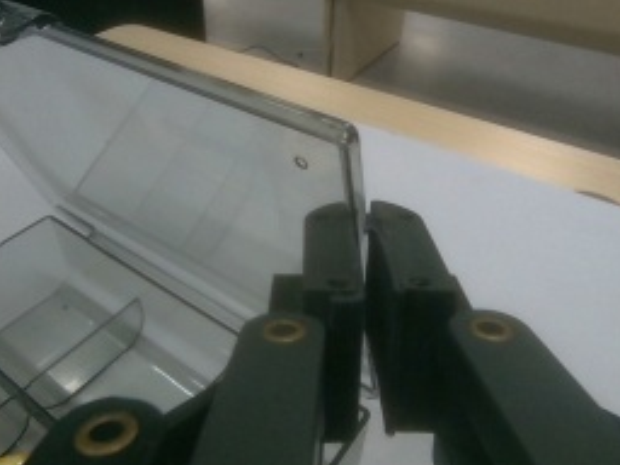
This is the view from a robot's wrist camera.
Tell me whether pixel <492, 112> is closer to the camera than pixel <274, 30>. Yes or no?
yes

Compute the depth of pixel <403, 347> in camera coordinates. Answer in a sentence.
It's about 78 millimeters away.

So how far away from us is pixel <61, 37> in this picture? Answer in a sentence.
I'd say 134 millimeters.

Which of these two is further from the camera: pixel <333, 253>, pixel <541, 8>? Answer in a sentence.
I think pixel <541, 8>.

From the camera, how far is pixel <468, 187>? Answer in a sentence.
It's about 358 millimeters away.

Now find how far pixel <403, 347> is from pixel <492, 112>. Tell me briefly.
Somewhere around 1934 millimeters.

